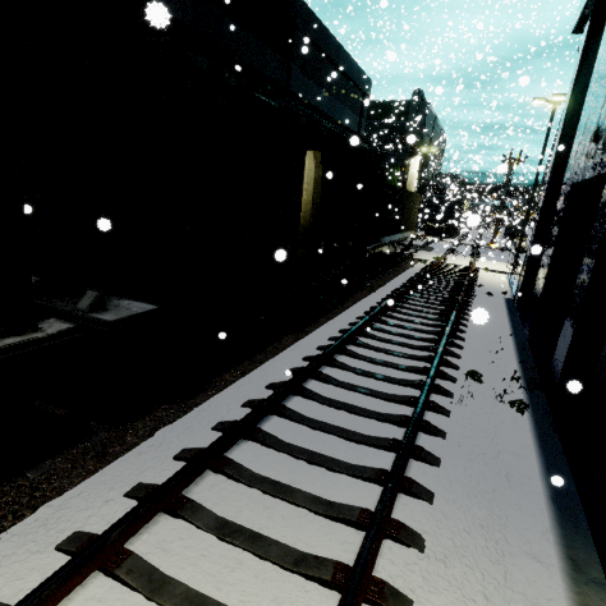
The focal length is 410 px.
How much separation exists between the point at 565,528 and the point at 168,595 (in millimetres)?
4342

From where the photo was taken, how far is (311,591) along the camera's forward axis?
3.38 m

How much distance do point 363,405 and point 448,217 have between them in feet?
154

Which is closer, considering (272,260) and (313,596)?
(313,596)

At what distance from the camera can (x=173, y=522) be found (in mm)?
3960

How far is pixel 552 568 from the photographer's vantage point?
3943 mm

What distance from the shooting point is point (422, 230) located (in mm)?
64297

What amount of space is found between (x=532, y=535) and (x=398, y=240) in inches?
760

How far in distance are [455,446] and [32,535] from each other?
5.15m

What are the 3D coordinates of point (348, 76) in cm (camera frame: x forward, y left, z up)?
(2412, -265, 1292)

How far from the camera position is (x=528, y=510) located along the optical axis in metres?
4.76

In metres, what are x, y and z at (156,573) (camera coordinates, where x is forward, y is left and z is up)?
(3.39, 1.24, -2.30)

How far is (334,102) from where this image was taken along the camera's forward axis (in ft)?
77.2

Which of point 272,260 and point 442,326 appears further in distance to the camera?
point 442,326

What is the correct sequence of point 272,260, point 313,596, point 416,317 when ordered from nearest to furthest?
point 313,596 → point 272,260 → point 416,317

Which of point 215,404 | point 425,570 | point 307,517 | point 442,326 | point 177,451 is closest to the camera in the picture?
point 425,570

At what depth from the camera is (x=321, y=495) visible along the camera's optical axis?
4.55 meters

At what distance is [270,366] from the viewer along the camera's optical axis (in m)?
8.19

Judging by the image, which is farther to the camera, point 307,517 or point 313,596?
point 307,517

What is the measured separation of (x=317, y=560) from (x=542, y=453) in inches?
168

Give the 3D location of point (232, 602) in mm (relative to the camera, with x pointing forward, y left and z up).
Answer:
(3229, 576, -2455)

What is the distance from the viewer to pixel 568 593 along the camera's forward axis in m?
3.67

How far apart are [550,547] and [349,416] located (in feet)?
9.92
